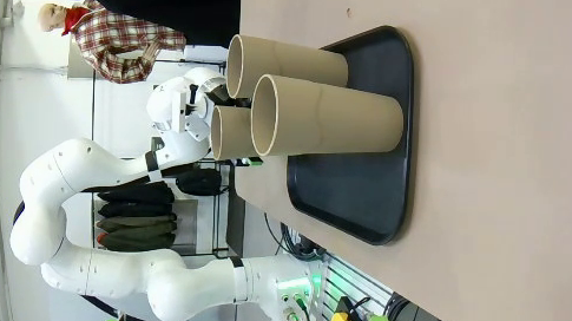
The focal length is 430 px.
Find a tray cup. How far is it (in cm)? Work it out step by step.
Pixel: (230, 120)
Endpoints: (229, 107), (234, 157)
Apparent span = sqrt((234 - 229)^2 + (157 - 107)^2) = 50 px
True span ≈ 7.8 cm
Distance from the camera = focal length * true span / apparent span = 430 * 7.8 / 50 = 67.1 cm
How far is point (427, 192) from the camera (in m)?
0.42
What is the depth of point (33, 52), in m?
3.91
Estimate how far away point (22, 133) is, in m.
4.00
